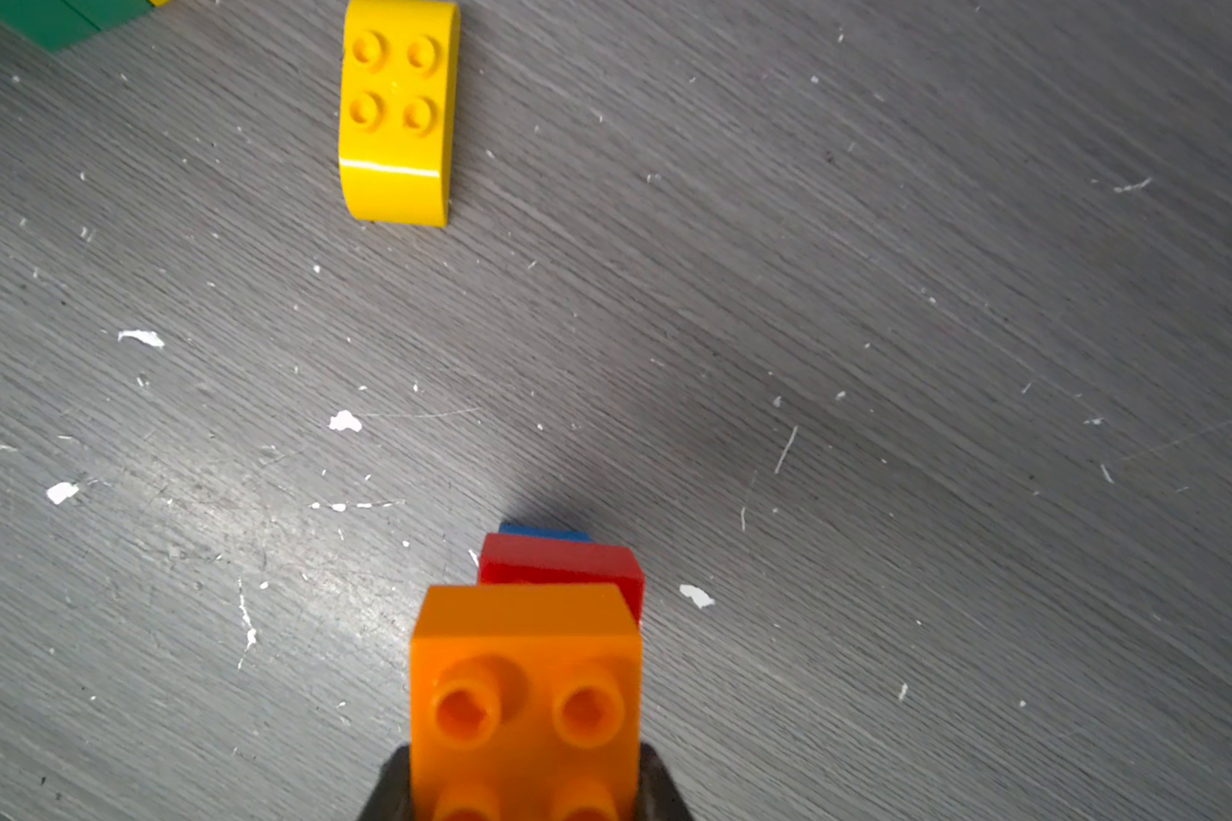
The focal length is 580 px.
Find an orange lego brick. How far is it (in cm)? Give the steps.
Position in the image: (522, 655)
Endpoints: (411, 768), (637, 768)
Size in the image = 637 - 411 = 226 px
Actual size ≈ 3.0 cm
Distance = focal length * actual size / size in the image = 580 * 3.0 / 226 = 7.7 cm
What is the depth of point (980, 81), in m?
0.185
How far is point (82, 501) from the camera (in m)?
0.205
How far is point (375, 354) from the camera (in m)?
0.197
